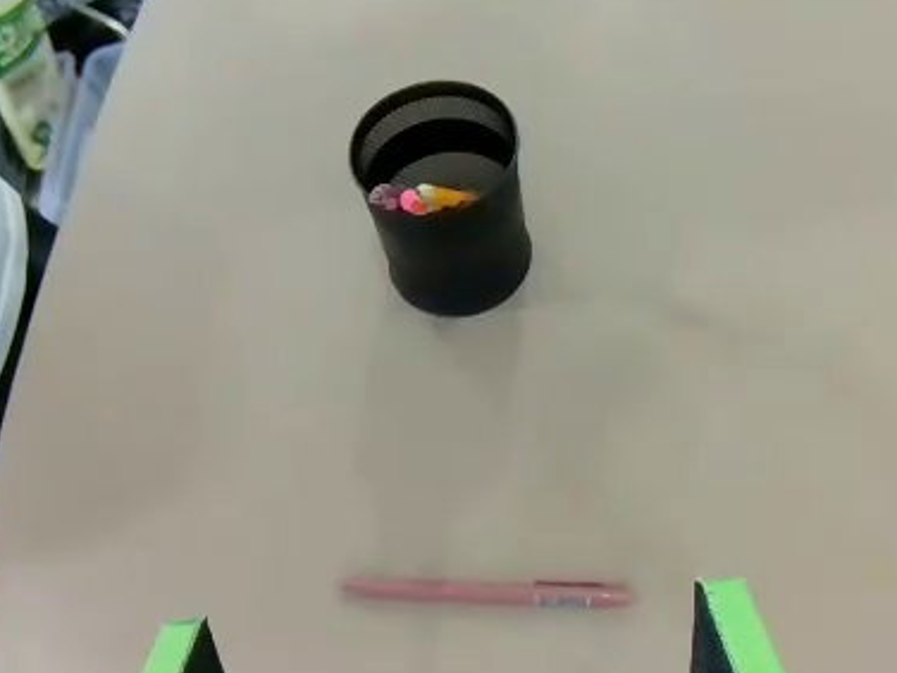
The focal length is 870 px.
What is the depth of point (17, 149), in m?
1.63
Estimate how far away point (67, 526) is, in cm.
46.2
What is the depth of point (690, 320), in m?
0.46
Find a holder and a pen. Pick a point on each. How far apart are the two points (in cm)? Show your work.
Holder: pixel (442, 206), depth ≈ 38.4 cm
Pen: pixel (487, 593), depth ≈ 41.1 cm
Gap in the image plane ≈ 18.2 cm
Depth gap = 41.1 - 38.4 = 2.7 cm
Distance = sqrt(gap in the image plane^2 + depth gap^2) = sqrt(18.2^2 + 2.7^2) = 18.4 cm
